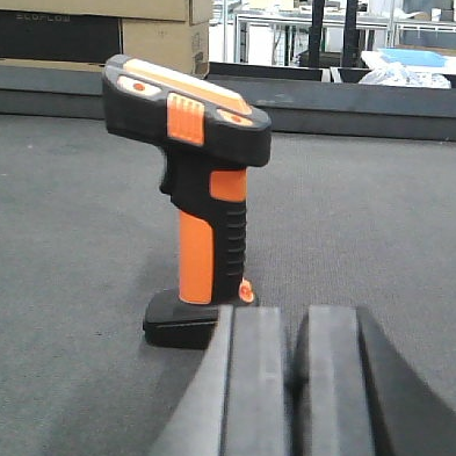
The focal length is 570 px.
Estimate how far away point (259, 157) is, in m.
0.341
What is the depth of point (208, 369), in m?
0.094
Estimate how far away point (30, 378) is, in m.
0.351
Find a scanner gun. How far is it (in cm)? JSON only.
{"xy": [194, 193], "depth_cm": 35.7}
